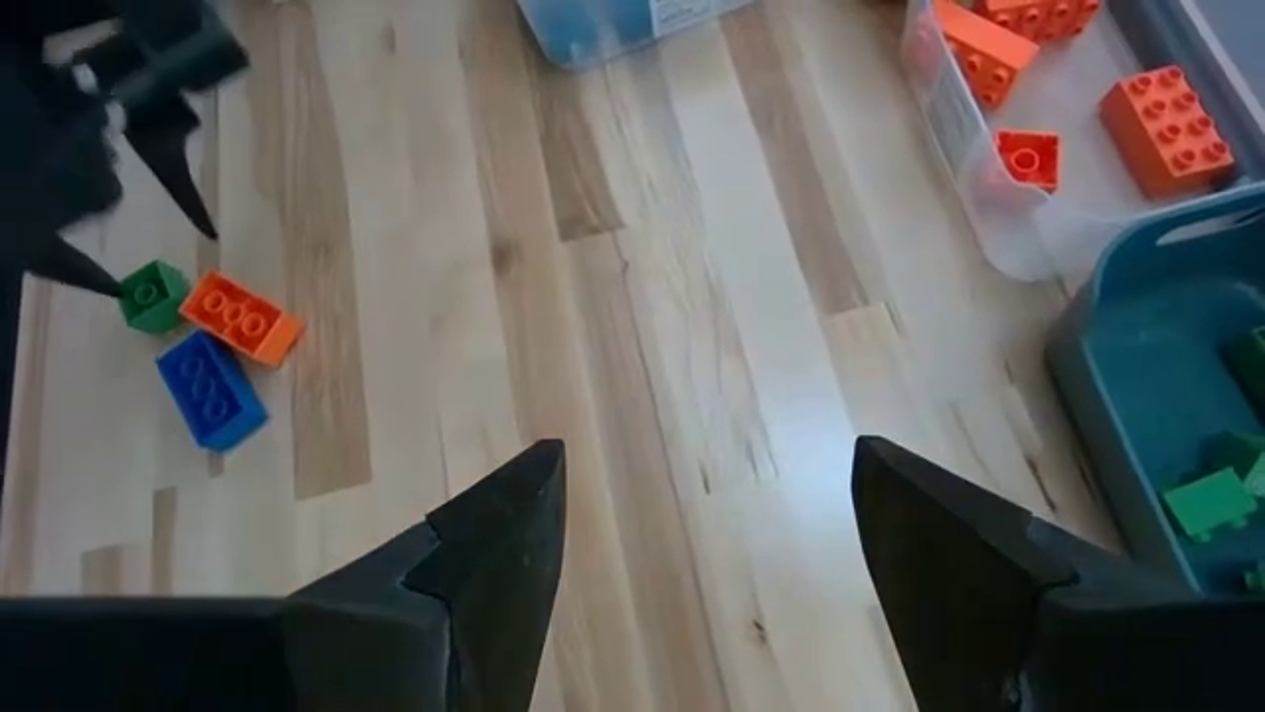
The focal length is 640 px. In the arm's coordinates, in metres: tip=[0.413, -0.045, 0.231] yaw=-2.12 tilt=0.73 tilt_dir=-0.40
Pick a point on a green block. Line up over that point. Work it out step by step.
Green block: at (155, 285)
Where the gripper would land: (721, 558)
Offset right in the picture ≈ -0.343 m
Offset up in the picture ≈ 0.162 m
Picture right, in the arm's axes = (cos(yaw), sin(yaw)) = (cos(-2.12), sin(-2.12)) = (-0.522, -0.853)
Picture up, in the arm's axes = (-sin(yaw), cos(yaw)) = (0.853, -0.522)
Move = offset right · picture right + offset up · picture up = -0.343 · (-0.522, -0.853) + 0.162 · (0.853, -0.522) = (0.317, 0.208) m
Goal = tip + move = (0.413, -0.045) + (0.317, 0.208) = (0.730, 0.163) m
Distance to move = √(0.317² + 0.208²) = 0.379 m
Already lined up (within 0.02 m)? 0.379 ≥ 0.02, so no
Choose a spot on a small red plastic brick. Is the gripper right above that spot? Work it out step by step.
Small red plastic brick: at (1024, 147)
Where the gripper would land: (721, 558)
Offset right in the picture ≈ 0.175 m
Offset up in the picture ≈ 0.210 m
Picture right, in the arm's axes = (cos(yaw), sin(yaw)) = (cos(-2.12), sin(-2.12)) = (-0.522, -0.853)
Picture up, in the arm's axes = (-sin(yaw), cos(yaw)) = (0.853, -0.522)
Move = offset right · picture right + offset up · picture up = 0.175 · (-0.522, -0.853) + 0.210 · (0.853, -0.522) = (0.088, -0.259) m
Goal = tip + move = (0.413, -0.045) + (0.088, -0.259) = (0.501, -0.304) m
Distance to move = √(0.088² + (-0.259)²) = 0.274 m
Lined up (within 0.02 m)? 0.274 ≥ 0.02, so no
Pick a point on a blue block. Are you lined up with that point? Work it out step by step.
Blue block: at (212, 392)
Where the gripper would land: (721, 558)
Offset right in the picture ≈ -0.283 m
Offset up in the picture ≈ 0.089 m
Picture right, in the arm's axes = (cos(yaw), sin(yaw)) = (cos(-2.12), sin(-2.12)) = (-0.522, -0.853)
Picture up, in the arm's axes = (-sin(yaw), cos(yaw)) = (0.853, -0.522)
Move = offset right · picture right + offset up · picture up = -0.283 · (-0.522, -0.853) + 0.089 · (0.853, -0.522) = (0.224, 0.195) m
Goal = tip + move = (0.413, -0.045) + (0.224, 0.195) = (0.637, 0.150) m
Distance to move = √(0.224² + 0.195²) = 0.297 m
Lined up (within 0.02 m)? 0.297 ≥ 0.02, so no
